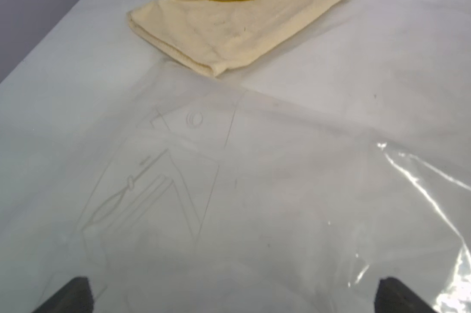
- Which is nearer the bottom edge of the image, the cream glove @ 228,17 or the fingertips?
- the fingertips
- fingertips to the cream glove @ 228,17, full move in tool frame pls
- left by 0.011 meters; up by 0.053 meters; forward by 0.234 meters
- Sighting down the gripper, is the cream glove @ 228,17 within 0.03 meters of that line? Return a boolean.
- false
